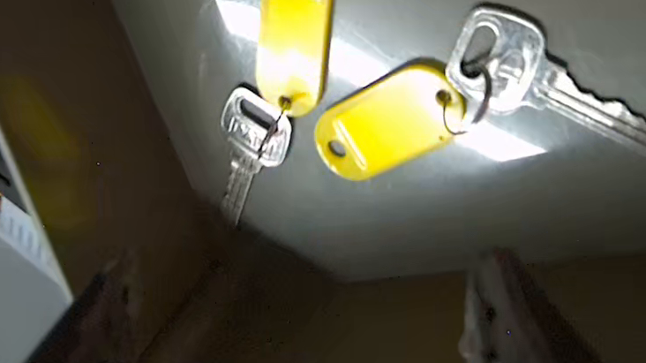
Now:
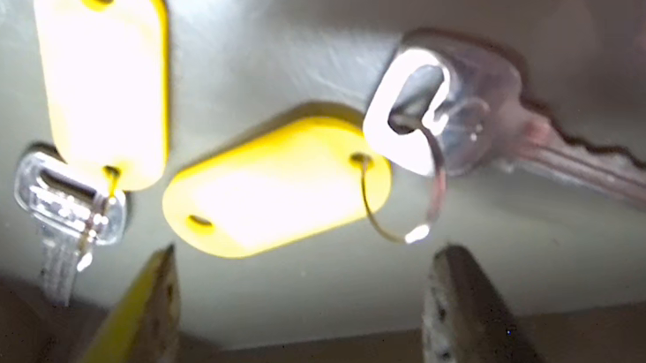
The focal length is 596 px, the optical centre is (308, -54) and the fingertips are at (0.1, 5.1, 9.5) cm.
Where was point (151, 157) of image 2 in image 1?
[311, 92]
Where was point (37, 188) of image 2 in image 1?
[236, 118]
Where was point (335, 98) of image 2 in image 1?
[429, 54]
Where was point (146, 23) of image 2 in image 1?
out of view
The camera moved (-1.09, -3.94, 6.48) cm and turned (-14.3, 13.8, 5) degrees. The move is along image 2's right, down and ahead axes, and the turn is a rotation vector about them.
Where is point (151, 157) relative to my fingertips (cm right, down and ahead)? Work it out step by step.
Same point in image 1: (311, 92)
Lens distortion: small
With the camera's turn undone = (311, 92) rotated by (14.3, -13.8, -5) degrees = (173, -53)
Parallax in y = -53 - 157 = -210 px
Pixels from centre = -53 - (-54) = 1 px
Depth = (focal length × move down - pixels from centre × move ahead) / parallax = (596 × (-3.94) - 1 × 6.48) / (-210) = (-2348.24 - 6.48) / (-210) = -2354.72 / (-210) = 11.2 cm
Right of the camera ≈ -2.9 cm
Down from the camera ≈ 3.7 cm
From the fingertips = (right, down, depth) - fingertips = (-2.9, 3.7, 11.2) - (0.1, 5.1, 9.5) = (-3.0, -1.4, 1.7) cm
If I closed now, would that point be between the fingertips? no
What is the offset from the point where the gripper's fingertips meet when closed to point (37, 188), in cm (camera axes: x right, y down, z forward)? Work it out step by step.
Same point in image 1: (236, 118)
Lens distortion: small
With the camera's turn undone = (236, 118) rotated by (14.3, -13.8, -5) degrees = (98, -19)
Parallax in y = -19 - 188 = -207 px
Pixels from centre = -19 - (-54) = 35 px
Depth = (focal length × move down - pixels from centre × move ahead) / parallax = (596 × (-3.94) - 35 × 6.48) / (-207) = (-2348.24 - 226.8) / (-207) = -2575.04 / (-207) = 12.4 cm
Right of the camera ≈ -5.7 cm
Down from the camera ≈ 4.7 cm
From the fingertips = (right, down, depth) - fingertips = (-5.7, 4.7, 12.4) - (0.1, 5.1, 9.5) = (-5.8, -0.4, 2.9) cm
If I closed now, would that point be between the fingertips? no
